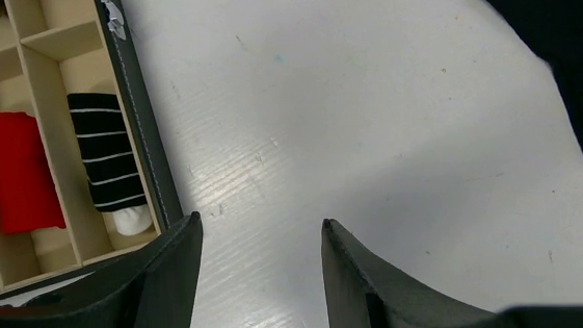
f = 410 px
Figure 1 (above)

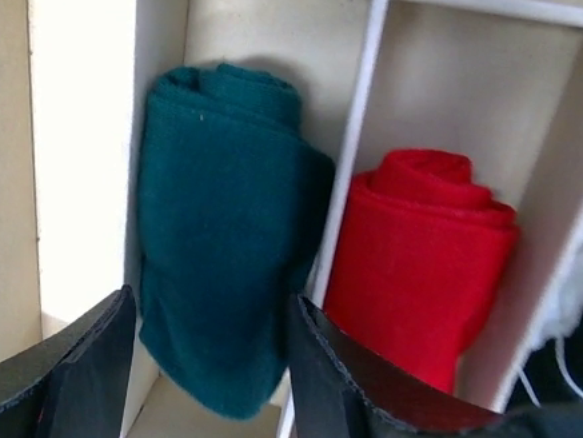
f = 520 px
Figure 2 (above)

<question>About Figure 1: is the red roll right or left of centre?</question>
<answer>left</answer>
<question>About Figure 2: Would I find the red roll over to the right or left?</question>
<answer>right</answer>
